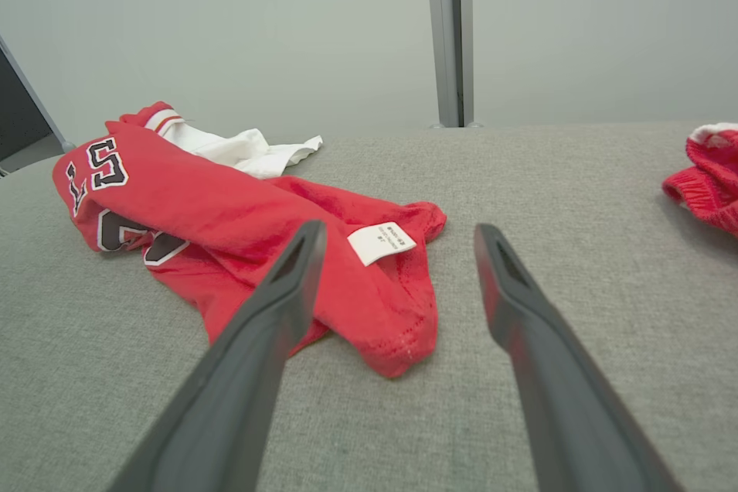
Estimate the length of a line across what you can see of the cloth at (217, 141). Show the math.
Physical size ≈ 14.3 cm
Edges: (144, 126), (301, 159)
Size in pixels = √((301 − 144)² + (159 − 126)²) = 160 px
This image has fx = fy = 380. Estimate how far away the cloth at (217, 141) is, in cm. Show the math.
Distance from the camera = focal length × physical size / size in pixels = 380 × 14.3 / 160 = 34.0 cm
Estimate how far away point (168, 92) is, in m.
0.793
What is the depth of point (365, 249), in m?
0.198
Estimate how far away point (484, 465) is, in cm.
13.9
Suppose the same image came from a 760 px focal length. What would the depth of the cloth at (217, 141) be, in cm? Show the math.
Distance from the camera = focal length × physical size / size in pixels = 760 × 14.3 / 160 = 67.9 cm
